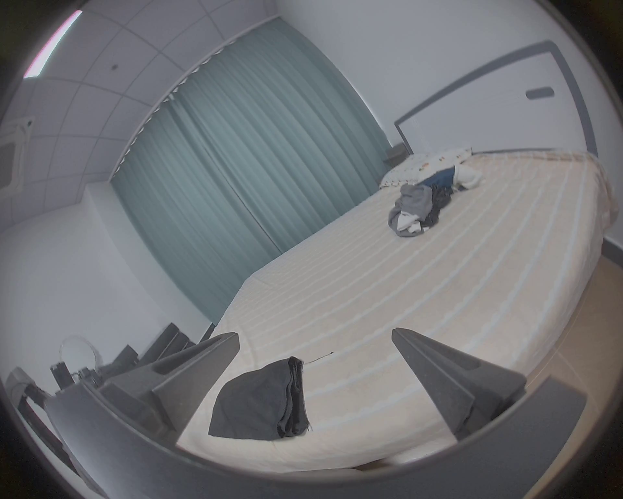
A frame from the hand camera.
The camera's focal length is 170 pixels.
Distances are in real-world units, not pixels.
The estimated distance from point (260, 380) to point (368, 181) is 1.88 m.
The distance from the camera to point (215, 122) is 1.41 m.
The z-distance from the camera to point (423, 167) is 0.84 m.
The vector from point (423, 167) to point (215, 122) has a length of 2.02 m.
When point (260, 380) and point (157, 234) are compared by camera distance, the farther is point (157, 234).
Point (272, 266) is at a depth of 1.46 m.
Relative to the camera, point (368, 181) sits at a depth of 1.70 m.
